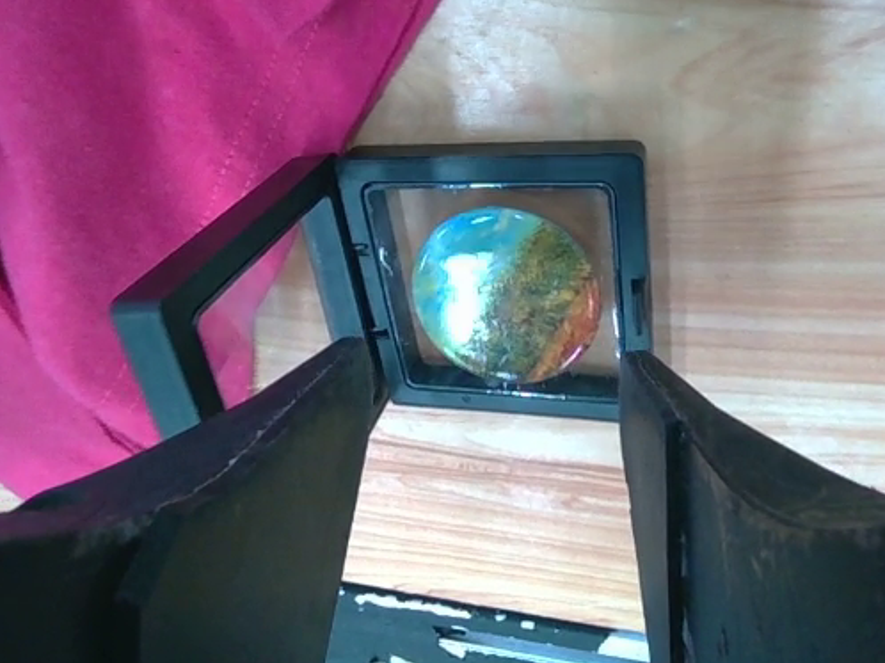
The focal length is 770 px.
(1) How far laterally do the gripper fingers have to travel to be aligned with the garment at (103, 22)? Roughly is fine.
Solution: left: 8 cm
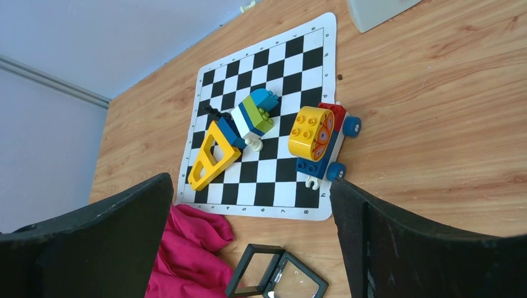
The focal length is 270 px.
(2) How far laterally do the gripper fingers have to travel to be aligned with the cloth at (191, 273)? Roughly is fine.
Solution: left: 10 cm
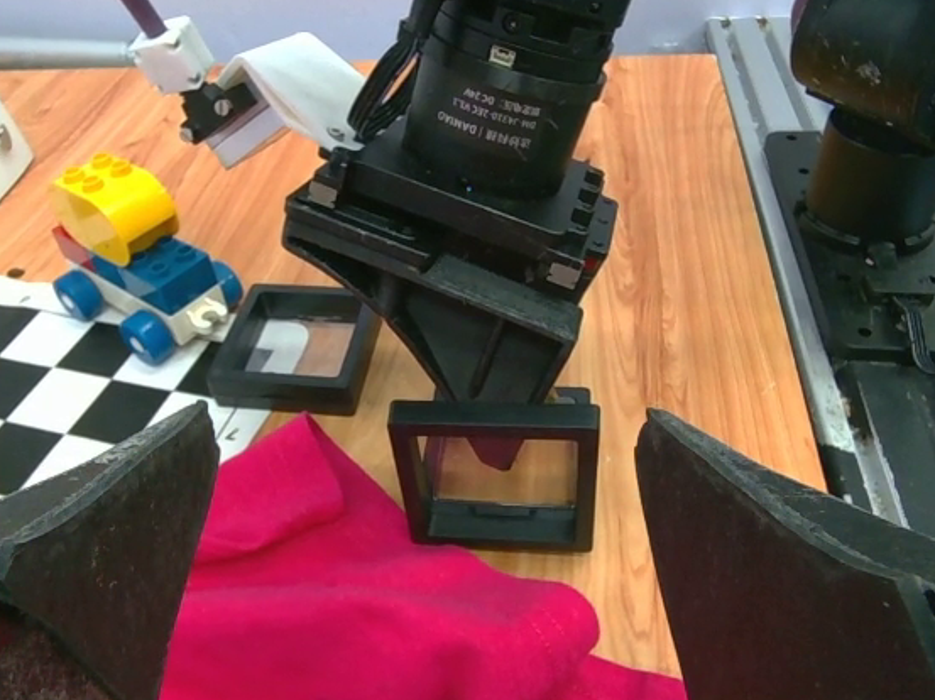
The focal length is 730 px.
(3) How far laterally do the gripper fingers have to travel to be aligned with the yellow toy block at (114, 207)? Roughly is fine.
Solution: left: 15 cm
